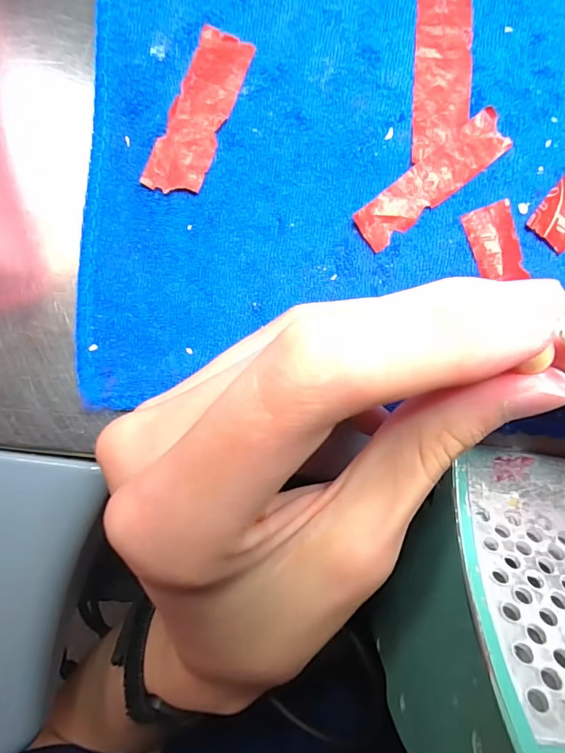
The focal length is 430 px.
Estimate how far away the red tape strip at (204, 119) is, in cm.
14.9
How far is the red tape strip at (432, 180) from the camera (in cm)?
14.8
